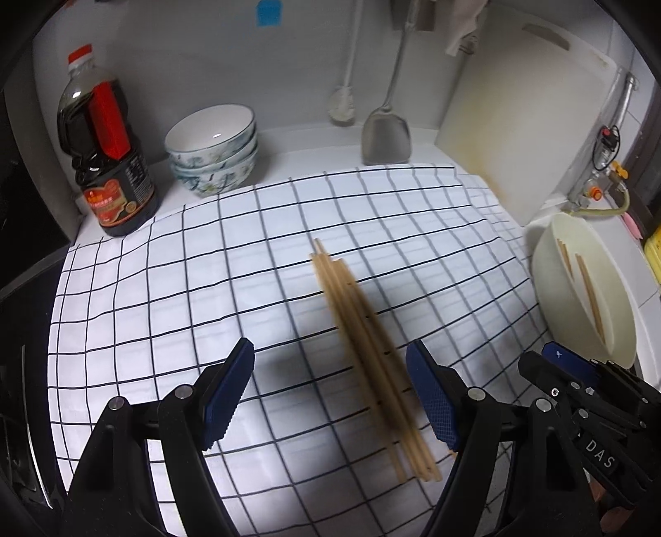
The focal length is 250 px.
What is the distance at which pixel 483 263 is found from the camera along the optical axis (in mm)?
296

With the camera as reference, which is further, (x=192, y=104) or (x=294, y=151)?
(x=294, y=151)

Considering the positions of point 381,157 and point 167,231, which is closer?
point 167,231

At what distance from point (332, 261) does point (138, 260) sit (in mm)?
226

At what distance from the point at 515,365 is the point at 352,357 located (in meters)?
0.20

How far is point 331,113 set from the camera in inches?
14.03

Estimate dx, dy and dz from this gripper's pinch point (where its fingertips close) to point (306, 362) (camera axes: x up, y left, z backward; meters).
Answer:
(-0.039, 0.020, -0.077)

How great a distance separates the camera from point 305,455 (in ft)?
0.53

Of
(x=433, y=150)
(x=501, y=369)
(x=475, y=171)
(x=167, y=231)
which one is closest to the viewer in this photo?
(x=501, y=369)

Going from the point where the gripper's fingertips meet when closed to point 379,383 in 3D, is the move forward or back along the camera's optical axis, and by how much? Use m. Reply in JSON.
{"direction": "forward", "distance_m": 0.071}

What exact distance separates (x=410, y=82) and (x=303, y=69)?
0.20 metres

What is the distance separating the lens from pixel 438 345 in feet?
0.75

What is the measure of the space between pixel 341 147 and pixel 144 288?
383mm

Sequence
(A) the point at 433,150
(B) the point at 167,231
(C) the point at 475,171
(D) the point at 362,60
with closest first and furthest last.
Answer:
1. (B) the point at 167,231
2. (D) the point at 362,60
3. (C) the point at 475,171
4. (A) the point at 433,150

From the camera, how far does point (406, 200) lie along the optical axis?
0.34 meters

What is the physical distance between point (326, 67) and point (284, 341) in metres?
0.38

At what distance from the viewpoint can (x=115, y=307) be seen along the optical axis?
0.652 ft

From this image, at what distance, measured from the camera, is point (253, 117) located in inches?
9.70

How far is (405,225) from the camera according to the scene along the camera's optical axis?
31.4 centimetres

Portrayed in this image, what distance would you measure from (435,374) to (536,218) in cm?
49.7

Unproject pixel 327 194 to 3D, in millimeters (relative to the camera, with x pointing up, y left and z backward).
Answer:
(103, 3, -309)

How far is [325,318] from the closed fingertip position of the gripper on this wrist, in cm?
10.2

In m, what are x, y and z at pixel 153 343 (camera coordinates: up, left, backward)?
(-0.064, 0.168, -0.192)

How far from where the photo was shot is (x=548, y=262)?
0.818 ft

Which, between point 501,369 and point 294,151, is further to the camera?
point 294,151

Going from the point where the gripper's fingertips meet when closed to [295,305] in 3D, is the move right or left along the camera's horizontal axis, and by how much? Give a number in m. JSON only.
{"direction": "left", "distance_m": 0.032}

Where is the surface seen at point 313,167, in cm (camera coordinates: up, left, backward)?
(17.0, 2.6, -36.9)
